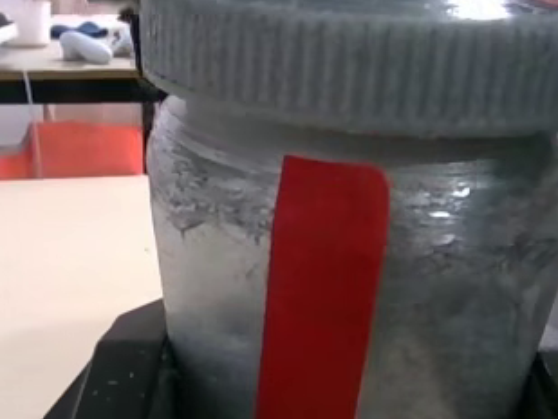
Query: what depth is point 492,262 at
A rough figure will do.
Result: About 6 centimetres
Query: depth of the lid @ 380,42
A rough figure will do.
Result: About 6 centimetres
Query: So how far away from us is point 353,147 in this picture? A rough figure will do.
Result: About 6 centimetres
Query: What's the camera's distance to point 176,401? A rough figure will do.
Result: About 8 centimetres
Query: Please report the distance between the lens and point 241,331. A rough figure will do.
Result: About 7 centimetres
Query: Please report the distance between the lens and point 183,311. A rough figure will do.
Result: About 7 centimetres
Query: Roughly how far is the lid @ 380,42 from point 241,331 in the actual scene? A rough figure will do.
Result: About 3 centimetres
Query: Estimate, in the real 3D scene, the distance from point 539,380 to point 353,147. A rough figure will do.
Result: About 3 centimetres
